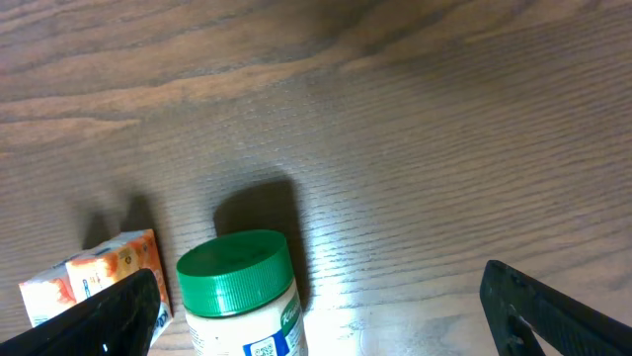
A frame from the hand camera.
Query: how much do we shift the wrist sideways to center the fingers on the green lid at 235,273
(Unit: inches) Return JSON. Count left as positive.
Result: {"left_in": 1.6}
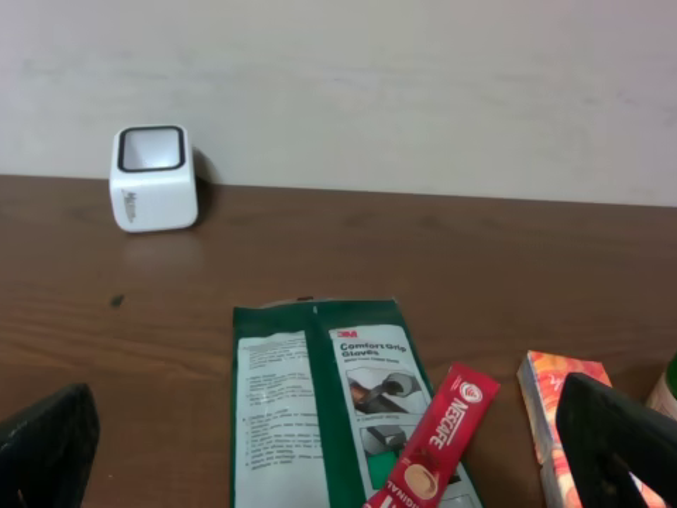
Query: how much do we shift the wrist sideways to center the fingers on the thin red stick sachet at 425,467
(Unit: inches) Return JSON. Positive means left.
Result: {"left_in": -2.2}
